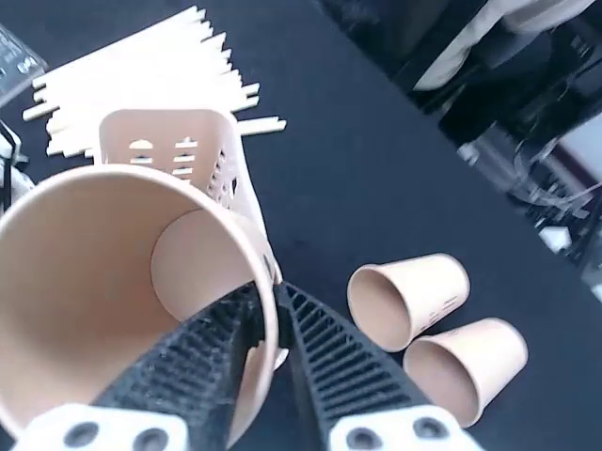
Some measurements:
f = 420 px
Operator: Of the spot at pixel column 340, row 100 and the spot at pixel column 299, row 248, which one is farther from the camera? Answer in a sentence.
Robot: The spot at pixel column 340, row 100 lies farther out.
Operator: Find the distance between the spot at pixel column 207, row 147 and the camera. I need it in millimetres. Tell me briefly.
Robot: Roughly 271 millimetres from the viewpoint.
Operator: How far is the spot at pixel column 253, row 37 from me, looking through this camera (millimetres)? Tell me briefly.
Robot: 422 millimetres.
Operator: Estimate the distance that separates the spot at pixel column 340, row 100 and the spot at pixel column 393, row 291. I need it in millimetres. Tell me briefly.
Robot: Roughly 202 millimetres in a straight line.
